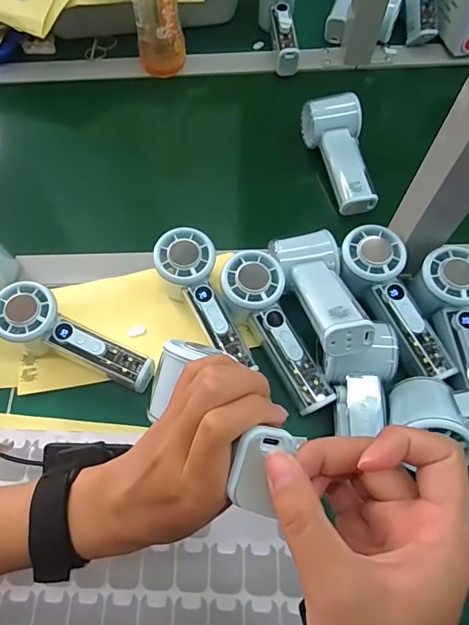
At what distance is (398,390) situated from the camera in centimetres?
39.2

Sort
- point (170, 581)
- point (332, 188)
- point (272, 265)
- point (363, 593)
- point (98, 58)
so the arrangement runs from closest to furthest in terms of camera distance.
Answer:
point (363, 593)
point (170, 581)
point (272, 265)
point (332, 188)
point (98, 58)

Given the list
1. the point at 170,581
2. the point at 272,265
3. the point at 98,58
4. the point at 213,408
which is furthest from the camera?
the point at 98,58

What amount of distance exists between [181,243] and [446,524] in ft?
0.998

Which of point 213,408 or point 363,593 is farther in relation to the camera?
point 213,408

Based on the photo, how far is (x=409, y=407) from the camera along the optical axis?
0.376 m

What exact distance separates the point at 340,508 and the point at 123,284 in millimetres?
311

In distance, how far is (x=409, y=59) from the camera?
2.024ft

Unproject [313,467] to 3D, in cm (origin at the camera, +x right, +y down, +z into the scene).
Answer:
(3.7, 7.3, 21.4)

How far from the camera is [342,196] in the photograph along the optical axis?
496 millimetres

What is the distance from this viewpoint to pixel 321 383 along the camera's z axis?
397 mm

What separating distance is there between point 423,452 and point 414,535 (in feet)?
0.109

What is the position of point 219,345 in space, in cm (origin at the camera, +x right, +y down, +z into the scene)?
(-1.4, 3.0, 40.1)

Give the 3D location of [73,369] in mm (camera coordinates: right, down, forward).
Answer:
(-160, 56, 425)

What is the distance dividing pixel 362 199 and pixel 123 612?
1.454 ft

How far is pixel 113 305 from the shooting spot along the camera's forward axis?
452 mm

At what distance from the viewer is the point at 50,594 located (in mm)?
340

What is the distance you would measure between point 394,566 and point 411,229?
0.310 meters

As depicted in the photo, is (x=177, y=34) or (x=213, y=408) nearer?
(x=213, y=408)

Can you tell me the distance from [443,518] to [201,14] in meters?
0.727

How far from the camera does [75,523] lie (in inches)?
10.22

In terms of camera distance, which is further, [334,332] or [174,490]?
[334,332]

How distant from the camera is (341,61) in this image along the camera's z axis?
24.20 inches
